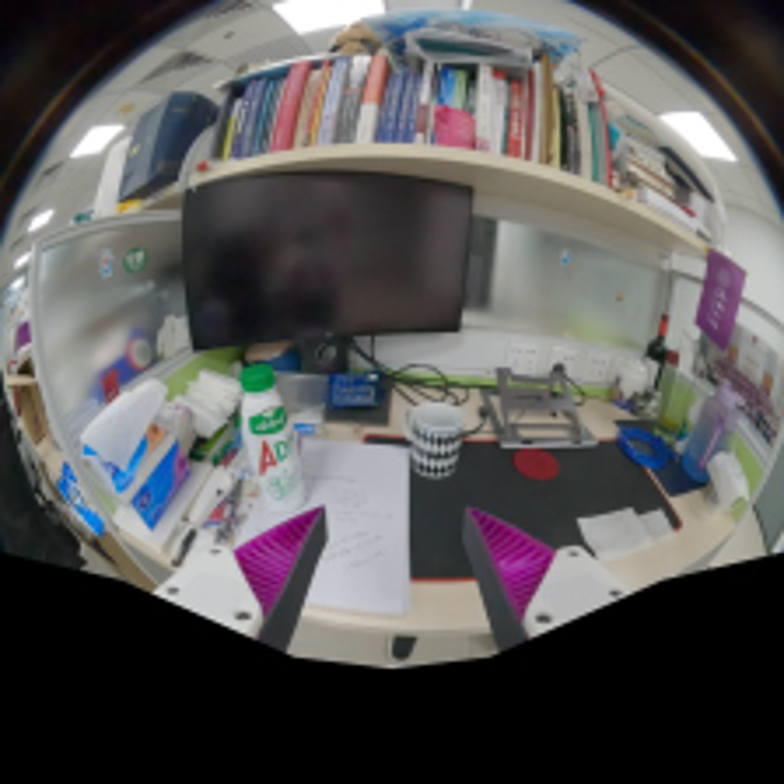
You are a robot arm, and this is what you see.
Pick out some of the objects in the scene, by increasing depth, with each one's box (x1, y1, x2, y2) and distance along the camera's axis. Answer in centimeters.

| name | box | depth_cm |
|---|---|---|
| white plastic bottle | [242, 364, 304, 511] | 29.1 |
| white paper sheet | [238, 441, 410, 616] | 39.5 |
| patterned mug | [406, 402, 462, 480] | 39.7 |
| black desk mat | [410, 441, 679, 578] | 42.6 |
| red round coaster | [514, 448, 560, 480] | 46.0 |
| black computer monitor | [182, 172, 472, 350] | 47.2 |

